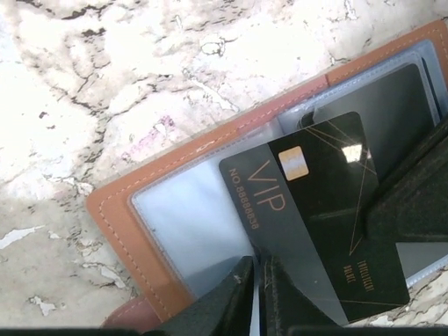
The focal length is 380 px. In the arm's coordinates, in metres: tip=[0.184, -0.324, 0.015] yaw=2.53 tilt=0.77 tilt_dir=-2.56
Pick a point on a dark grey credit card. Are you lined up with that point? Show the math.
Dark grey credit card: pixel (301, 180)
Going straight down, the gripper lands at: (251, 258)
Error right in the image ≈ 0.016 m
Error up in the image ≈ 0.032 m
Image right, in the arm's axes = (cos(yaw), sin(yaw)) = (cos(2.53), sin(2.53)) = (-0.819, 0.574)
Image up, in the arm's axes = (-sin(yaw), cos(yaw)) = (-0.574, -0.819)
Move = error right · image right + error up · image up = 0.016 · (-0.819, 0.574) + 0.032 · (-0.574, -0.819) = (-0.031, -0.017) m
Goal = tip + move = (0.184, -0.324) + (-0.031, -0.017) = (0.153, -0.341) m
Length of the move = √((-0.031)² + (-0.017)²) = 0.035 m
Lined up (within 0.02 m)? 0.035 ≥ 0.02, so no
